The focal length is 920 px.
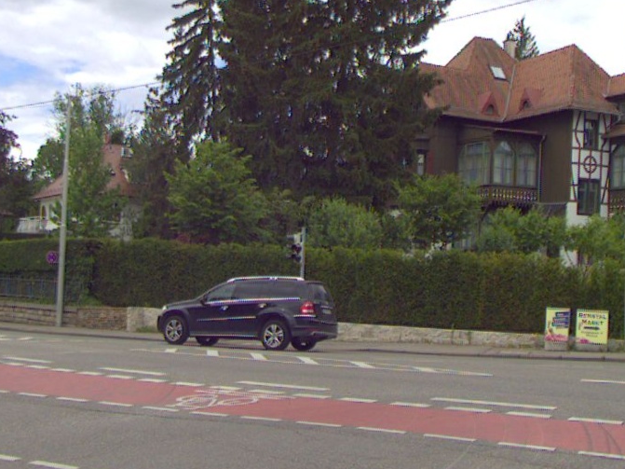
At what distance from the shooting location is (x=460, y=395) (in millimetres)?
11468

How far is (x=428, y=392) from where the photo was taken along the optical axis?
11.9 m

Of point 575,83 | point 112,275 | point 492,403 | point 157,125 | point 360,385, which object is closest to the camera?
point 492,403

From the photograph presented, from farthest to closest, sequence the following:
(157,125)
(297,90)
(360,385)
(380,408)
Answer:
(157,125) > (297,90) > (360,385) > (380,408)

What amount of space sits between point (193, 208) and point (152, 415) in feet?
81.6

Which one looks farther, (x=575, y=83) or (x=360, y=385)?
(x=575, y=83)

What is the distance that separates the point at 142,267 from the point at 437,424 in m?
24.9

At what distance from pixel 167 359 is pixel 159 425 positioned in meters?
7.34

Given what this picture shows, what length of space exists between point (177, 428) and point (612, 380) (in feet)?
25.0

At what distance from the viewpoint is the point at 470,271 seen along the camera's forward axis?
2794cm

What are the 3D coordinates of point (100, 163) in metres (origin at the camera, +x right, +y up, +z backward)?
(-13.95, 4.47, -58.98)

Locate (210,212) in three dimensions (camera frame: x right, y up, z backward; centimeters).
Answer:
(-390, 82, -3439)

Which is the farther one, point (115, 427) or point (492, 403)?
point (492, 403)

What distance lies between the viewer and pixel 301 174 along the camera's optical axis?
4228 cm

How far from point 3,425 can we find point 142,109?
5229cm

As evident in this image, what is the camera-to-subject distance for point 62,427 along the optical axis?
8568 millimetres

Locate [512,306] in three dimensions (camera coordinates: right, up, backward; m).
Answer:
(5.71, -2.02, -27.35)

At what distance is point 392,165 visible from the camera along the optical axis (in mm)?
44019

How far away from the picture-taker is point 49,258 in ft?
113

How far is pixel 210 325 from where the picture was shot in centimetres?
2441

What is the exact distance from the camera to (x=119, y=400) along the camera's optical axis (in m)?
10.4

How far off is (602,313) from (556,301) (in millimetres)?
1790

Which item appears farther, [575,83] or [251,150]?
[575,83]
